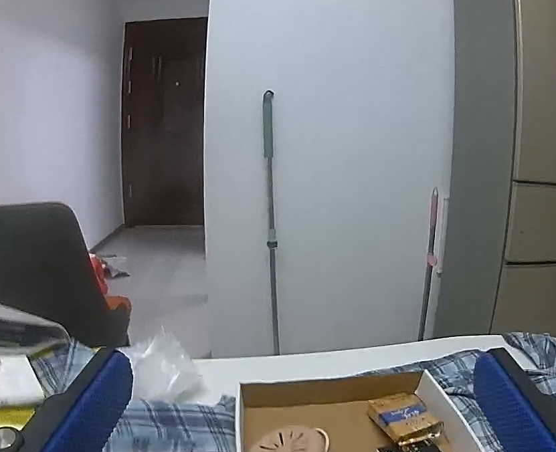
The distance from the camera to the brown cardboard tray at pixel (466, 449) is 0.36 metres.
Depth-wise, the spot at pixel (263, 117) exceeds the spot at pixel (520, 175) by 0.42 metres.
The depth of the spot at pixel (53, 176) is 2.60 metres.
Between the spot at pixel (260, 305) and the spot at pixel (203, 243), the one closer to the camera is the spot at pixel (260, 305).
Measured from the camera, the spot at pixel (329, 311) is 1.62 metres away.
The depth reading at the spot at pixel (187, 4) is 3.67 metres.
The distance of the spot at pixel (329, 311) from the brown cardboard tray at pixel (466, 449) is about 1.27 metres.
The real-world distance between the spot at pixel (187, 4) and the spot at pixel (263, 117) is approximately 3.03 metres.
